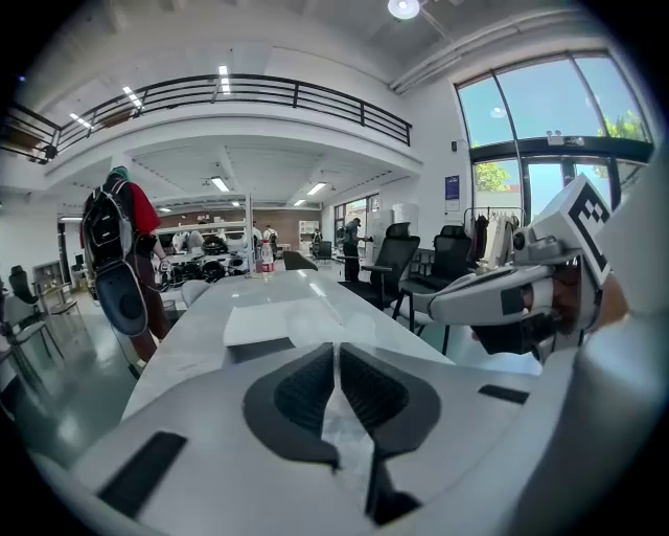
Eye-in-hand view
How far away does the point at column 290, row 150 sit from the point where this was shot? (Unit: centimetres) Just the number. 255.0
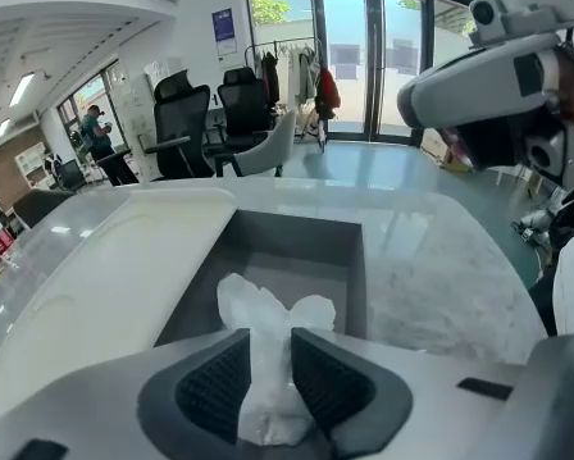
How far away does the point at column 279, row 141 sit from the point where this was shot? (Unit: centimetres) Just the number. 92.5
